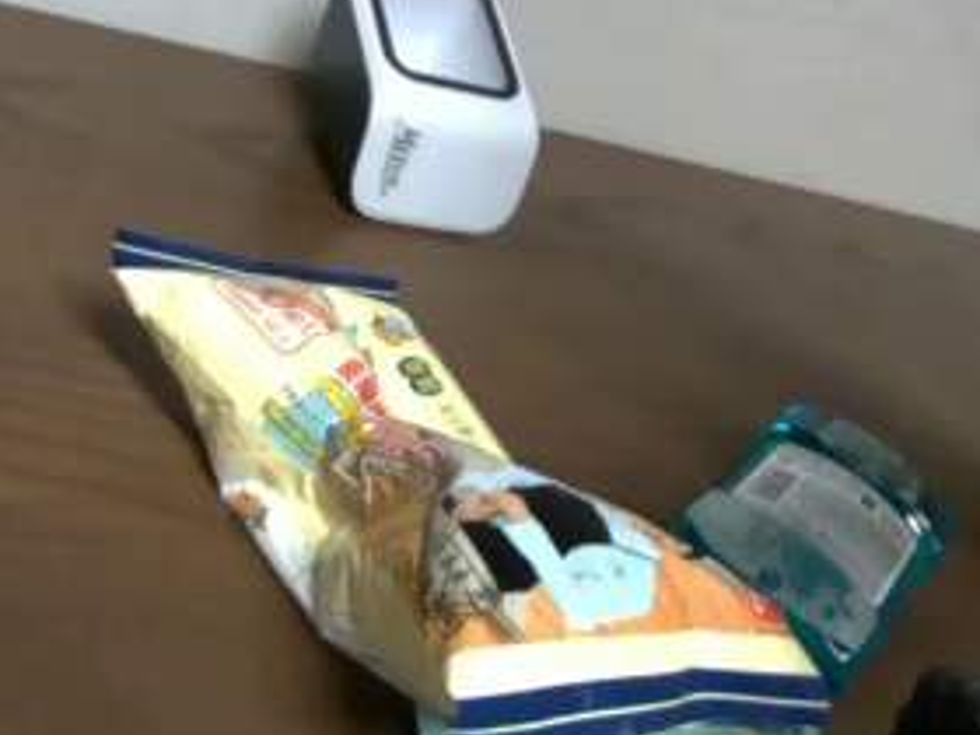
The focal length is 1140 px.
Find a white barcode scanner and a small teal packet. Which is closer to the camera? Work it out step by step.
White barcode scanner: at (425, 127), depth ~ 49.0 cm
Small teal packet: at (831, 530), depth ~ 37.8 cm
Compare the depths: 37.8 < 49.0
Closer: small teal packet
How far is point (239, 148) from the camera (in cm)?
53.0
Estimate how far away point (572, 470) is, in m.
0.42
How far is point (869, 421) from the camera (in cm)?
53.3
